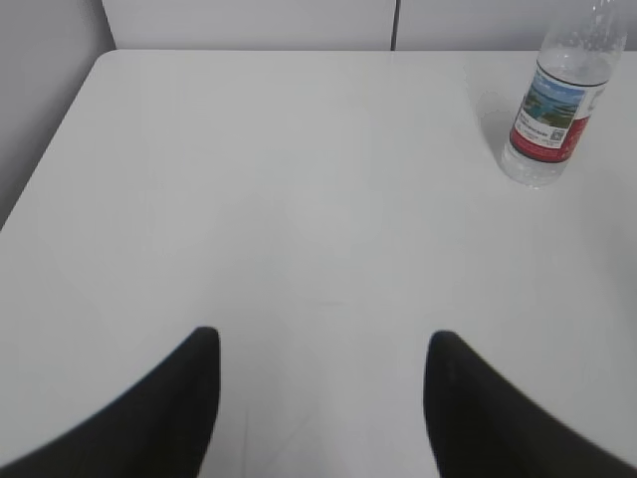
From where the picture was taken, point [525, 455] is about 7.1 cm away.
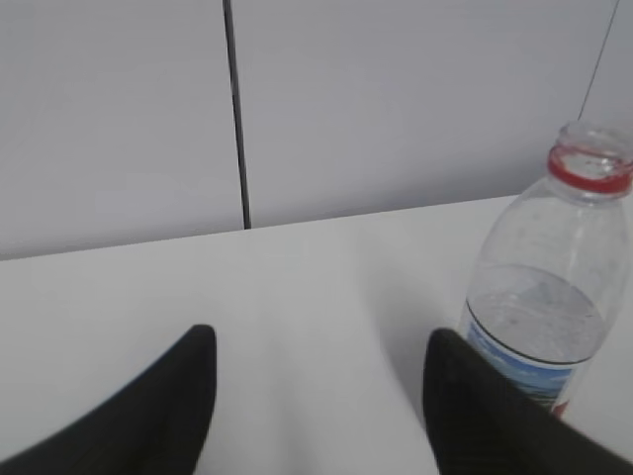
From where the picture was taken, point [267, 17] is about 42.0 cm away.
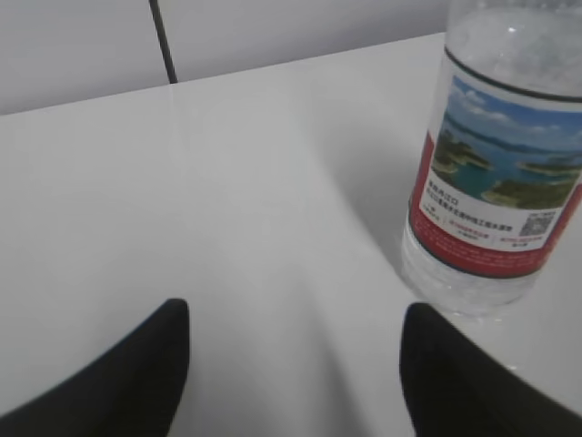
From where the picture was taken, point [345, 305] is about 22.7 cm away.
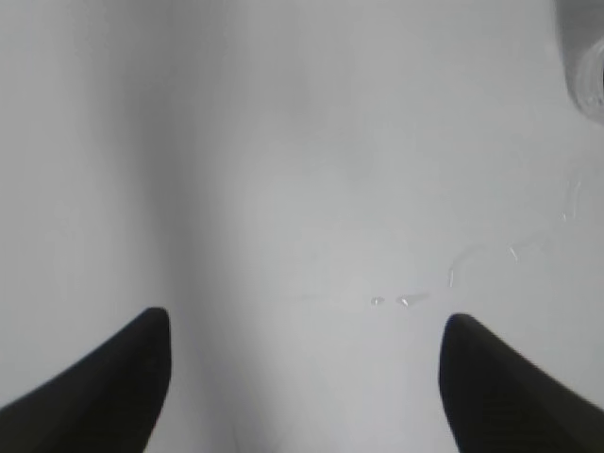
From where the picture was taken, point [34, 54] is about 34.8 cm away.
